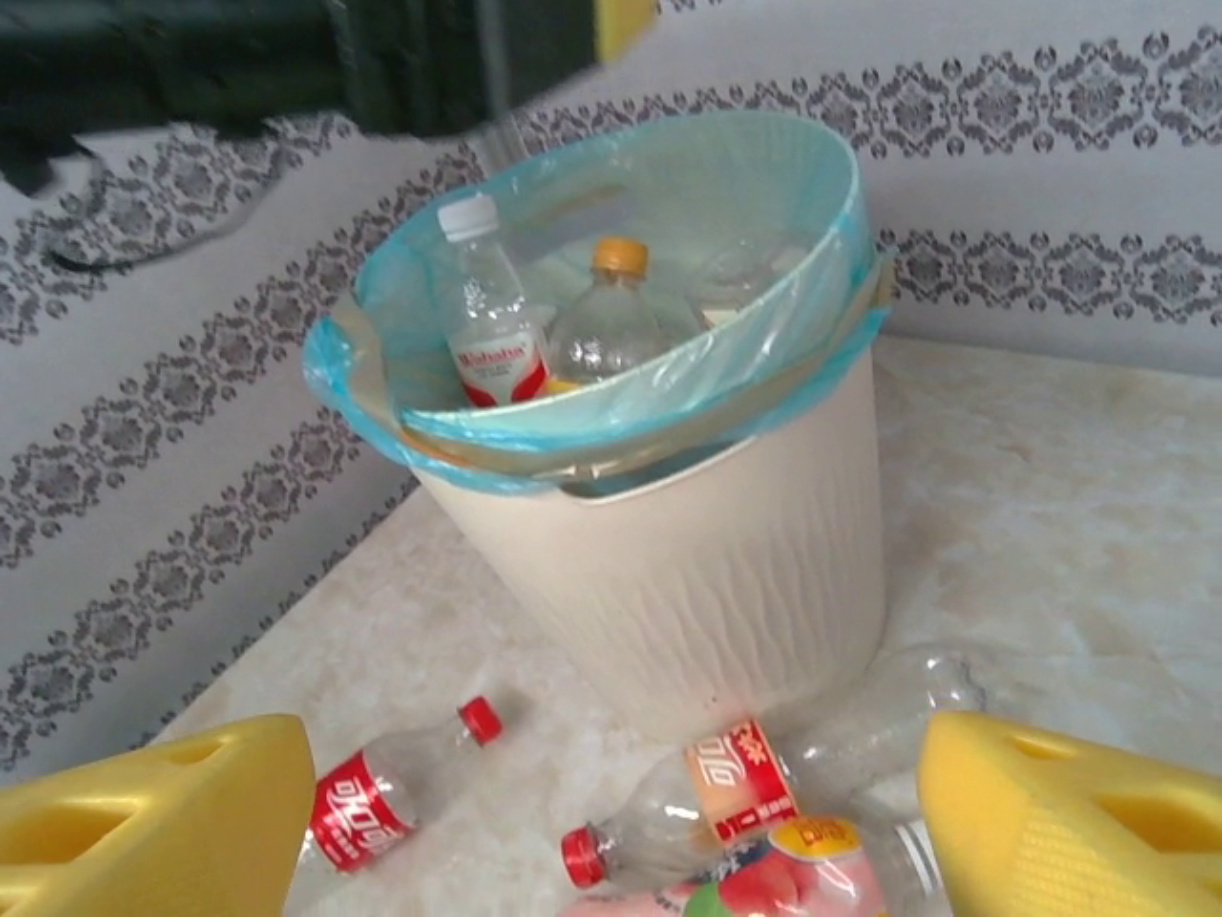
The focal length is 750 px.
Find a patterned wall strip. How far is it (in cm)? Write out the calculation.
Pixel: (58, 478)
Edges: (208, 321), (254, 382)
Size in the image = sqrt((254 - 208)**2 + (382 - 321)**2) = 76 px
Physical size ~ 6.7 cm
Depth = focal length * physical size / size in the image = 750 * 6.7 / 76 = 66.1 cm
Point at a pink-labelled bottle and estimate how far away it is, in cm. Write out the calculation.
Pixel: (396, 784)
Edges: (352, 757), (407, 835)
Size in the image = sqrt((407 - 352)**2 + (835 - 757)**2) = 95 px
Physical size ~ 6.0 cm
Depth = focal length * physical size / size in the image = 750 * 6.0 / 95 = 47.4 cm
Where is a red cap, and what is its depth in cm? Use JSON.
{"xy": [478, 715], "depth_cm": 49.6}
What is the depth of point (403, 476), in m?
0.854
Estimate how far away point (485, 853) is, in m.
0.469
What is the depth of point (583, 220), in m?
0.482
